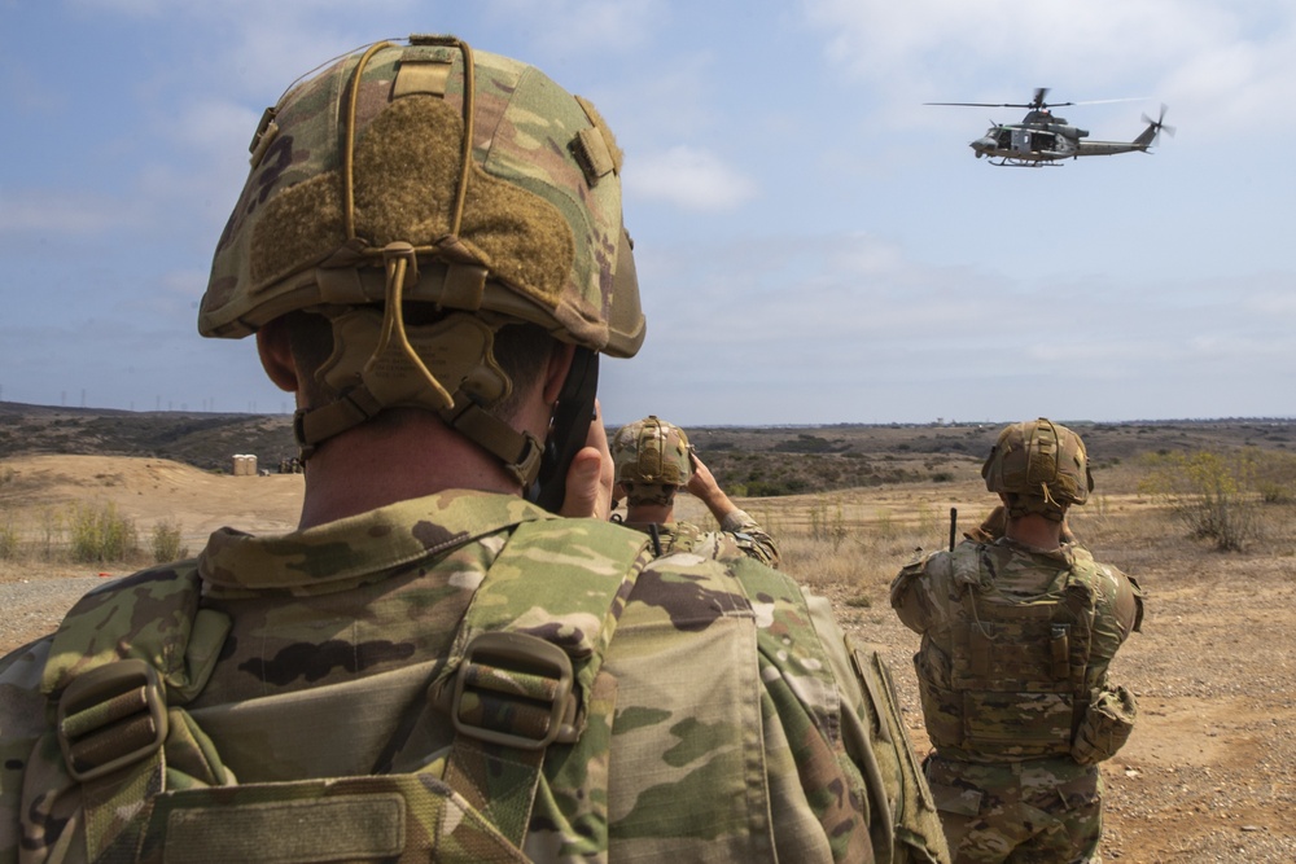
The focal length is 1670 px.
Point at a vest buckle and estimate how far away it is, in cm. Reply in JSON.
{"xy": [112, 718], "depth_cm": 103.2}
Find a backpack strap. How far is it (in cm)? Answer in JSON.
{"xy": [533, 659], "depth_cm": 101.6}
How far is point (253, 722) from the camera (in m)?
1.05
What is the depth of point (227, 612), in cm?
109.9
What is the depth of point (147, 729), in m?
1.03
